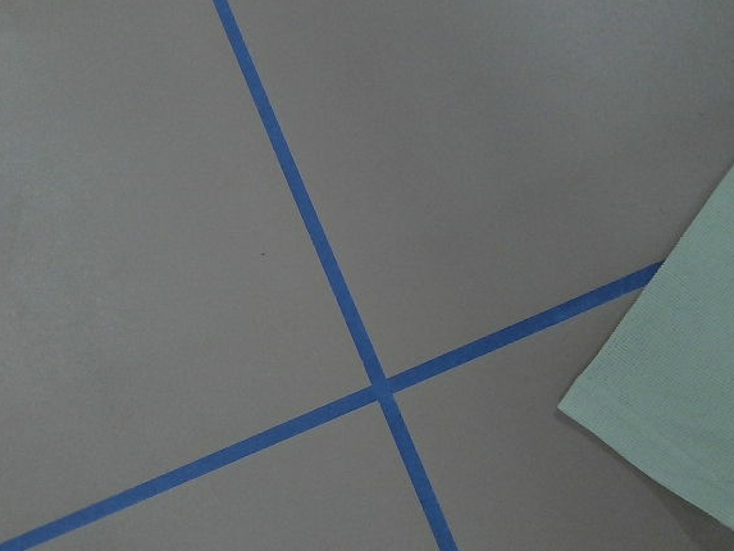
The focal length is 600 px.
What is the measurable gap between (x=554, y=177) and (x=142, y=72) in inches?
11.95

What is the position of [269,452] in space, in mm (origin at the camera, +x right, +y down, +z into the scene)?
(-61, 111, 373)

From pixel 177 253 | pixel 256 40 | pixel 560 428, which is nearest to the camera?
pixel 560 428

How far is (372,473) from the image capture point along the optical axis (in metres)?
0.364

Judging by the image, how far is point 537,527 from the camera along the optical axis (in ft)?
1.143

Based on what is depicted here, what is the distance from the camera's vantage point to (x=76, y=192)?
42.3 centimetres

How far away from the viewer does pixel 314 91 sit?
16.51 inches

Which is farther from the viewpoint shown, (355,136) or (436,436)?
(355,136)

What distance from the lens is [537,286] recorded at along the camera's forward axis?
37.6cm

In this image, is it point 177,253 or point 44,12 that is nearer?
point 177,253

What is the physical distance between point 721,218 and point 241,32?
1.139 feet

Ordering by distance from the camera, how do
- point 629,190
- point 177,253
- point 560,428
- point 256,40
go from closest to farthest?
point 560,428, point 629,190, point 177,253, point 256,40

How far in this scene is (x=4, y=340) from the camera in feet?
1.335

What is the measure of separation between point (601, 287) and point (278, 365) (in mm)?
208

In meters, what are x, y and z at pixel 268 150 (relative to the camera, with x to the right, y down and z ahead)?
(-0.069, -0.087, 0.414)

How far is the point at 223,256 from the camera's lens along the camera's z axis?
402 millimetres

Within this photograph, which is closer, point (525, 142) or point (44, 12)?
point (525, 142)

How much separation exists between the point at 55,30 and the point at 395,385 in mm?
373

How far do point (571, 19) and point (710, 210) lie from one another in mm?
157

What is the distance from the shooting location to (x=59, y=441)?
15.30 inches

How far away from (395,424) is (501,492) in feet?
0.240

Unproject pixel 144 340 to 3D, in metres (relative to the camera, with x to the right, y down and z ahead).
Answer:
(-0.149, 0.043, 0.396)

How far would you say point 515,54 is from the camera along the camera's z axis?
0.408m
